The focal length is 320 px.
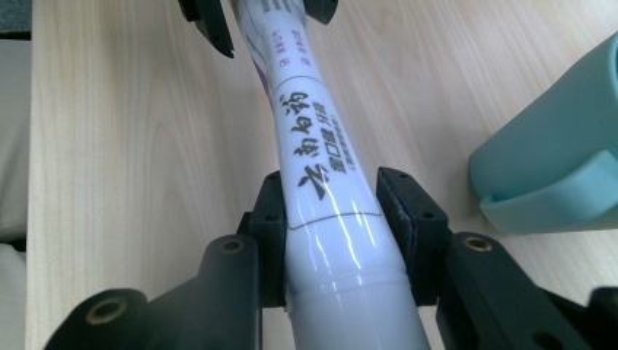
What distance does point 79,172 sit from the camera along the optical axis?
0.176 m

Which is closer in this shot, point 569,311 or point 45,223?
point 569,311

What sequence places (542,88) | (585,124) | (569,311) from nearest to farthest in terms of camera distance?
(569,311) → (585,124) → (542,88)

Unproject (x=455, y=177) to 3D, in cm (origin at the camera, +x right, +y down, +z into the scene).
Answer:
(9.8, 0.1, 20.9)

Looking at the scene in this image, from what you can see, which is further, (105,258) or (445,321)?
(105,258)

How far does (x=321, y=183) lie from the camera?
0.267ft

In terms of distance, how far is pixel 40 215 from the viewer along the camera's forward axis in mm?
166

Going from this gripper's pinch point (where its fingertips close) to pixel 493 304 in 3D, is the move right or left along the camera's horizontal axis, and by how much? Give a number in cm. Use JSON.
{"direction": "right", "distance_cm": 2.3}

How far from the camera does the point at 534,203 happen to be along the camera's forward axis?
128 mm

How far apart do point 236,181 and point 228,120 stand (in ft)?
0.136

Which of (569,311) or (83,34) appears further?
(83,34)

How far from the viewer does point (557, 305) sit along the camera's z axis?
0.064m

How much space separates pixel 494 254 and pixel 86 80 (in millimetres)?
232

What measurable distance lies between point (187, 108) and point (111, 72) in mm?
55

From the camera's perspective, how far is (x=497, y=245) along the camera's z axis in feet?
0.235

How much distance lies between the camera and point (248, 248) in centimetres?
7.0

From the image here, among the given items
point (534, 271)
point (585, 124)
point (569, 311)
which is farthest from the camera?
point (534, 271)

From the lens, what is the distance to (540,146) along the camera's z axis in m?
0.150

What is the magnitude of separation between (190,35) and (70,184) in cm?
12.2

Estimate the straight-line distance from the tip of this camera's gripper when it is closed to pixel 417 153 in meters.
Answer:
0.120

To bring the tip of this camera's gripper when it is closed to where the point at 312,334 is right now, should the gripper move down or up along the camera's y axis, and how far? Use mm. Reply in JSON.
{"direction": "down", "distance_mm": 25}

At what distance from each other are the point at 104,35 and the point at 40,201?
0.115 meters

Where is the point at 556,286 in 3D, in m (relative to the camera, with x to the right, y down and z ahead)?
(0.153, 0.068, 0.193)

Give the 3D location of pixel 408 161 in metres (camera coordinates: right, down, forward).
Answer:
(0.067, -0.010, 0.209)

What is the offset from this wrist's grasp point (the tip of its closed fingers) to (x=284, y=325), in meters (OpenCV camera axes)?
(-0.021, 0.071, 0.053)

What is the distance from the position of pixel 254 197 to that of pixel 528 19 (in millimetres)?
286

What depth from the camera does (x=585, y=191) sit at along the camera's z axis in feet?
0.381
